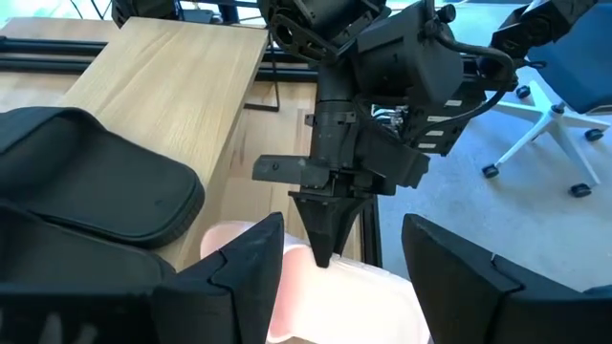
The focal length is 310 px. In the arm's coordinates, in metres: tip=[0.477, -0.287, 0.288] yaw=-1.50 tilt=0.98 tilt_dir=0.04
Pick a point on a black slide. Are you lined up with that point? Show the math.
Black slide: pixel (102, 187)
Spot straight below the gripper: (316, 304)
Gap right in the image ~ -0.175 m
Gap up in the image ~ 0.092 m
Image right, in the arm's axes = (cos(yaw), sin(yaw)) = (cos(-1.50), sin(-1.50)) = (0.071, -0.997)
Image up, in the arm's axes = (-sin(yaw), cos(yaw)) = (0.997, 0.071)
Move = gap right * image right + gap up * image up = -0.175 * (0.071, -0.997) + 0.092 * (0.997, 0.071) = (0.079, 0.181) m
New position = tip + move = (0.477, -0.287) + (0.079, 0.181) = (0.556, -0.106) m
Length of the move = sqrt(0.079**2 + 0.181**2) = 0.197 m
Lined up (within 0.02 m)? 0.197 >= 0.02, so no
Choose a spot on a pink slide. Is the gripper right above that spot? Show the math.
Pink slide: pixel (345, 304)
Spot straight below the gripper: (316, 304)
Gap right in the image ~ 0.035 m
Gap up in the image ~ 0.023 m
Image right, in the arm's axes = (cos(yaw), sin(yaw)) = (cos(-1.50), sin(-1.50)) = (0.071, -0.997)
Image up, in the arm's axes = (-sin(yaw), cos(yaw)) = (0.997, 0.071)
Move = gap right * image right + gap up * image up = 0.035 * (0.071, -0.997) + 0.023 * (0.997, 0.071) = (0.025, -0.033) m
New position = tip + move = (0.477, -0.287) + (0.025, -0.033) = (0.502, -0.320) m
Length of the move = sqrt(0.025**2 + (-0.033)**2) = 0.041 m
Lined up (within 0.02 m)? 0.041 >= 0.02, so no
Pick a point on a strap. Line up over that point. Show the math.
Strap: pixel (22, 119)
Spot straight below the gripper: (316, 304)
Gap right in the image ~ -0.242 m
Gap up in the image ~ 0.135 m
Image right, in the arm's axes = (cos(yaw), sin(yaw)) = (cos(-1.50), sin(-1.50)) = (0.071, -0.997)
Image up, in the arm's axes = (-sin(yaw), cos(yaw)) = (0.997, 0.071)
Move = gap right * image right + gap up * image up = -0.242 * (0.071, -0.997) + 0.135 * (0.997, 0.071) = (0.117, 0.251) m
New position = tip + move = (0.477, -0.287) + (0.117, 0.251) = (0.594, -0.036) m
Length of the move = sqrt(0.117**2 + 0.251**2) = 0.277 m
Lined up before moving (within 0.02 m)? 0.277 >= 0.02, so no
